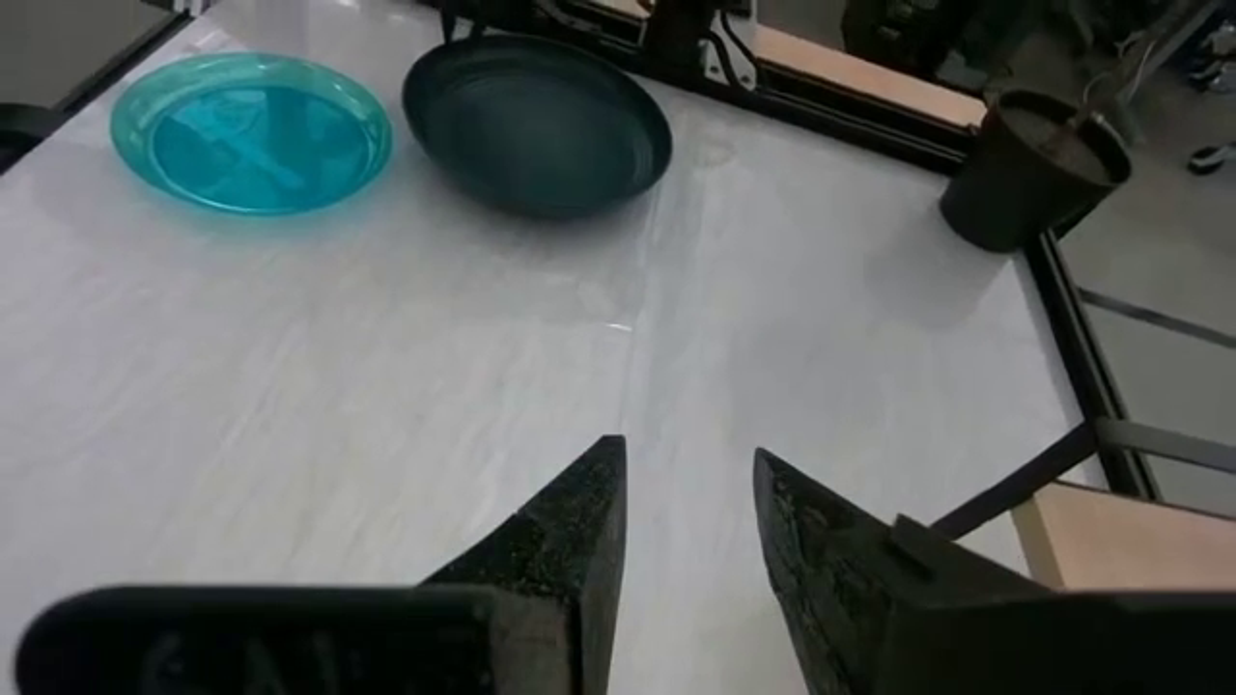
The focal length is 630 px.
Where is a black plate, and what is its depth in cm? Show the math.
Position in the image: (537, 126)
Endpoints: (405, 88), (666, 166)
Apparent size = √((666 - 405)² + (166 - 88)²) = 272 px
Real size ≈ 19.4 cm
Distance = focal length · real size / apparent size = 630 · 19.4 / 272 = 44.9 cm
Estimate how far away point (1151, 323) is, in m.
2.089
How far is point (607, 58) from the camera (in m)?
0.570
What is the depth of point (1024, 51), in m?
3.197
